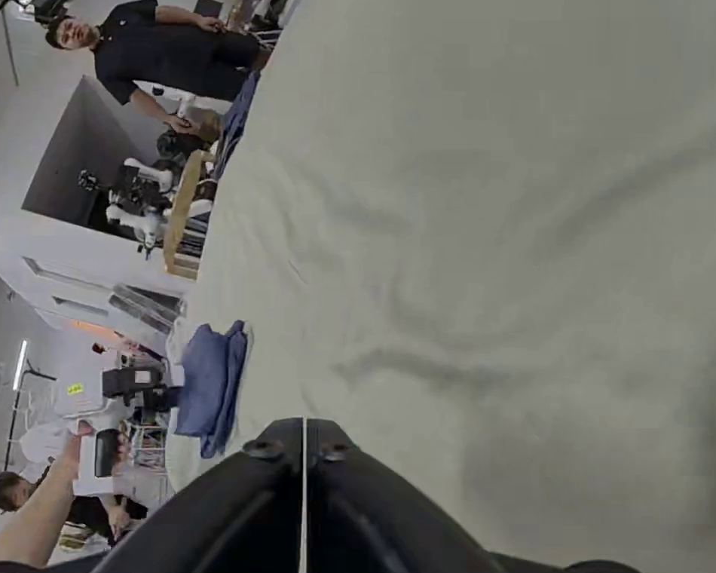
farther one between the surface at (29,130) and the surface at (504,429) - the surface at (29,130)
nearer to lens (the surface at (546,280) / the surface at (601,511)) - the surface at (601,511)
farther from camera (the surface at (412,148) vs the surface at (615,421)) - the surface at (412,148)
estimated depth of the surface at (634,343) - 11.3cm
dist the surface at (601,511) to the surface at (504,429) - 5.1cm
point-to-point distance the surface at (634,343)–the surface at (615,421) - 2.4cm
